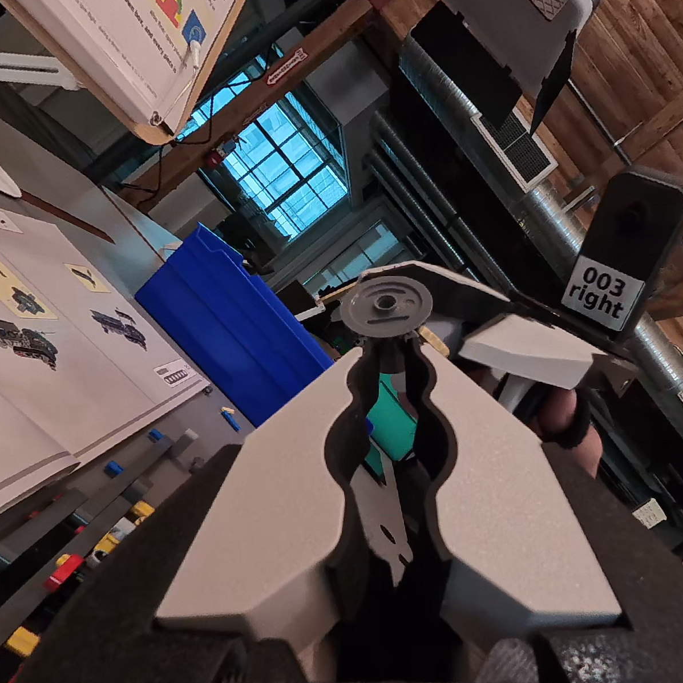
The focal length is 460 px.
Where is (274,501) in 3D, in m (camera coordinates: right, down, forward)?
(-0.011, 0.030, 0.081)

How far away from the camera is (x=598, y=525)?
69 millimetres

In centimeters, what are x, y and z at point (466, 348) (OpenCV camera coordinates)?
(3.8, 0.4, 13.4)

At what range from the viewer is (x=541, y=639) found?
5.4 centimetres

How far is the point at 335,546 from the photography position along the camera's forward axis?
0.070 m

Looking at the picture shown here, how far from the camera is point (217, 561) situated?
2.77 inches

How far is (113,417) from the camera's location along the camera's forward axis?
290 millimetres

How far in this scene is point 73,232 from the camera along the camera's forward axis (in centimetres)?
52.3

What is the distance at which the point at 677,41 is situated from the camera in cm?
274.8

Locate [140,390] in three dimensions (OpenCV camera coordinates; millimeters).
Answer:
(-141, 41, 350)

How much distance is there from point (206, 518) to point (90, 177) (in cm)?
82.9

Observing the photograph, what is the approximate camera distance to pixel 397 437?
132.7 centimetres

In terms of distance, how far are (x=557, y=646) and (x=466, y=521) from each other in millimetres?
23

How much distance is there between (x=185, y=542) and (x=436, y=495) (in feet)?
0.141

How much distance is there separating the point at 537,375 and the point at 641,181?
13.7cm

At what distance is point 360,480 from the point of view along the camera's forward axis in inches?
30.85
